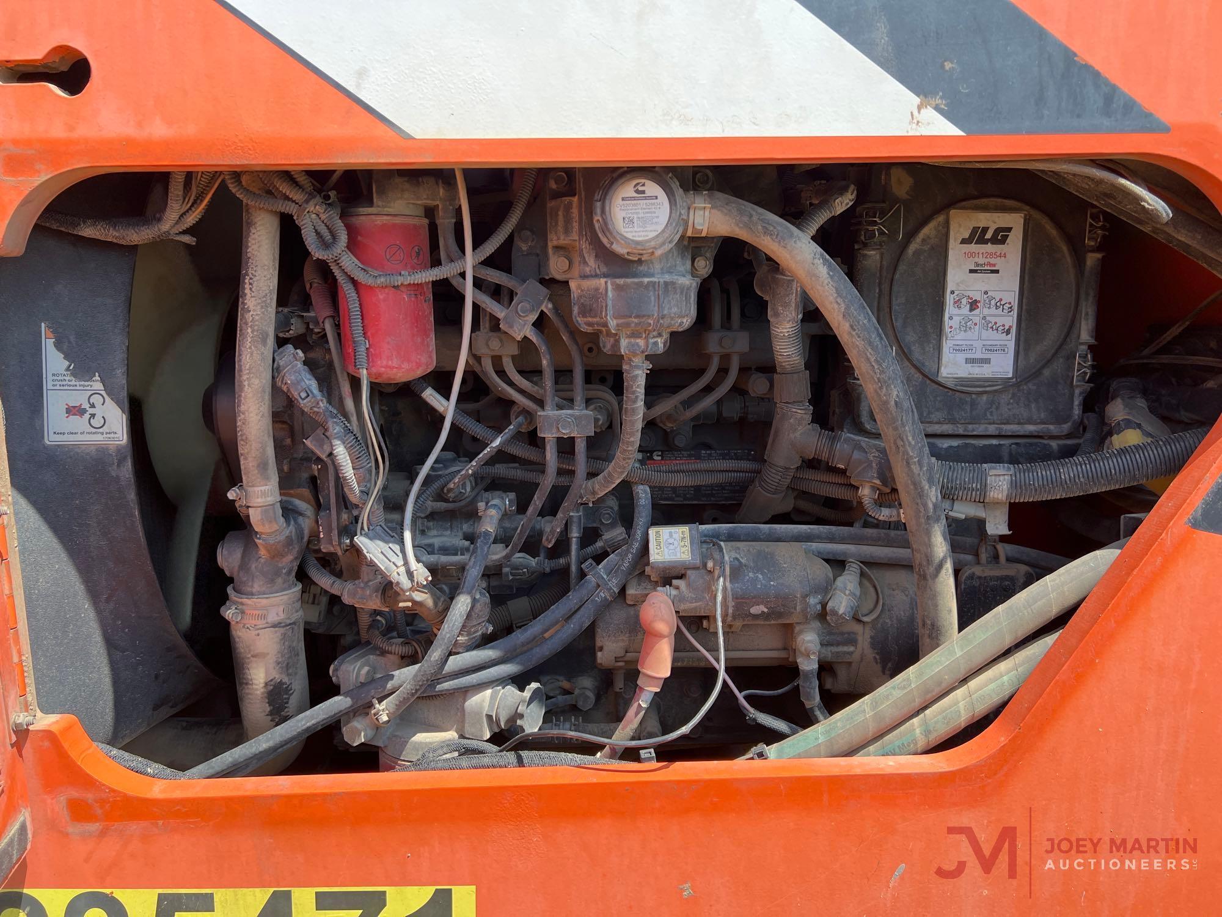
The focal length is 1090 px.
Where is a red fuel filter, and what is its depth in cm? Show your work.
Pixel: (391, 303)
Opposite edges: (385, 213), (397, 380)
Size in the image = sqrt((397 - 385)^2 + (380 - 213)^2) = 167 px
Actual size: about 16.1 cm
Depth = focal length * actual size / size in the image = 1090 * 16.1 / 167 = 105.1 cm
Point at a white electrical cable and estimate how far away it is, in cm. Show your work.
Pixel: (458, 374)
Opposite edges: (414, 579), (458, 169)
Size in the image = sqrt((458 - 414)^2 + (579 - 169)^2) = 412 px
Actual size: about 40.5 cm
Depth = focal length * actual size / size in the image = 1090 * 40.5 / 412 = 107.1 cm
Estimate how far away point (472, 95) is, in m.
0.881
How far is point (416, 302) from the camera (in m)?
1.061
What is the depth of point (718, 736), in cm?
126.9
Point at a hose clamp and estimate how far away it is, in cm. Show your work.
Pixel: (264, 606)
Opposite edges: (221, 610), (300, 604)
Size in the image = sqrt((300 - 221)^2 + (610 - 604)^2) = 79 px
Actual size: about 8.1 cm
Depth = focal length * actual size / size in the image = 1090 * 8.1 / 79 = 111.8 cm
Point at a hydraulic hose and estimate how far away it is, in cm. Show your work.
Pixel: (399, 677)
Opposite edges: (190, 776), (641, 549)
Size in the image = sqrt((641 - 190)^2 + (776 - 549)^2) = 505 px
Actual size: about 50.3 cm
Depth = focal length * actual size / size in the image = 1090 * 50.3 / 505 = 108.6 cm
